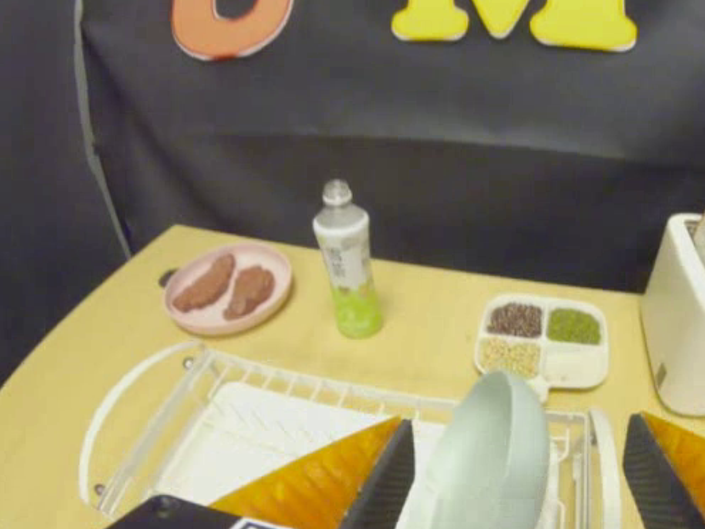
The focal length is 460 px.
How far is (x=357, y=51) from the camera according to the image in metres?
0.614

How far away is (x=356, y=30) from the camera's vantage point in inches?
23.46

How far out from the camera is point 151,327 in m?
0.647

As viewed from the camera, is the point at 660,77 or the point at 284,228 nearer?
the point at 660,77

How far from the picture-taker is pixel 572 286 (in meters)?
0.692

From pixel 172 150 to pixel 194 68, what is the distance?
0.194 meters

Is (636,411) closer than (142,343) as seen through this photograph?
Yes

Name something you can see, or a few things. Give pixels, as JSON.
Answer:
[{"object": "pale green round plate", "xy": [476, 501]}, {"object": "clear wire dish rack", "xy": [171, 423]}]

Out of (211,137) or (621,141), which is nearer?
(621,141)

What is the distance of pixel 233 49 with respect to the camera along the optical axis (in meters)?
0.686

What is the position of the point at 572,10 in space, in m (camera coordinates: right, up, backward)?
(0.252, 0.386, -0.460)

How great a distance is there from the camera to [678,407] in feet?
1.242

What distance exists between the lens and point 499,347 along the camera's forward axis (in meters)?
0.526

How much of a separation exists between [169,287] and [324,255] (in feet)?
1.054

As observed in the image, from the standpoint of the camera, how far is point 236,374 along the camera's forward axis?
53.5 centimetres

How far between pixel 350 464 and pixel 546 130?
59.0cm

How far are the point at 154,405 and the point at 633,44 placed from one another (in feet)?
2.640

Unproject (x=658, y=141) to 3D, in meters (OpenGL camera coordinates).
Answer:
(0.409, 0.200, -0.506)
